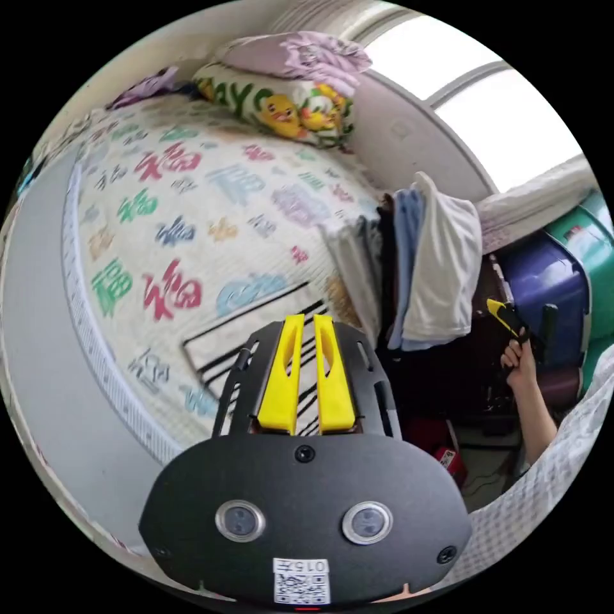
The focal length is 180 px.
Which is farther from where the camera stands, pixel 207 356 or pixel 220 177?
pixel 220 177

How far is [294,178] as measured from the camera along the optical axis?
46.1 cm

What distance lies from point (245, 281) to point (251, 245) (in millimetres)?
79

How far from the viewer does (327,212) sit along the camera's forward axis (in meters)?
0.470

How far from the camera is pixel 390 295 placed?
34.9cm

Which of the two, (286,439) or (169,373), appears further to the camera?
(169,373)

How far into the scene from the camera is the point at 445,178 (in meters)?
0.573

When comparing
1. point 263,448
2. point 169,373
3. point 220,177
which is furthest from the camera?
point 220,177

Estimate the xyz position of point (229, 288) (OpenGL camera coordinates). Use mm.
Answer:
(-133, 42, -282)

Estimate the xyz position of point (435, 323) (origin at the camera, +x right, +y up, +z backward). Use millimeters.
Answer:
(249, -21, -304)

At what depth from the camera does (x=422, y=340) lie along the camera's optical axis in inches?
12.78

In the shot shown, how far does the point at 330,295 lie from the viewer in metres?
0.379

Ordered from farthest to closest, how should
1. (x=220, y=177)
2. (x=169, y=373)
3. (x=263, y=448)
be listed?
(x=220, y=177)
(x=169, y=373)
(x=263, y=448)

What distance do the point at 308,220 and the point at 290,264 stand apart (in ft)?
0.515

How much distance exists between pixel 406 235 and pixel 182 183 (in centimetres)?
49.1

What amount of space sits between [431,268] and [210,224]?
0.415 metres

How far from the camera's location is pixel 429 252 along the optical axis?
0.849 feet

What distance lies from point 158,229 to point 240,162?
1.041 feet

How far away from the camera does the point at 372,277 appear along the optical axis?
1.313 feet

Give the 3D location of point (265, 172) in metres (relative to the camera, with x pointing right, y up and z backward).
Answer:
(-0.125, 0.399, -0.408)

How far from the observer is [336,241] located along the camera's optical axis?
41.6 cm

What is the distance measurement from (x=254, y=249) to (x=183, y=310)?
169 millimetres
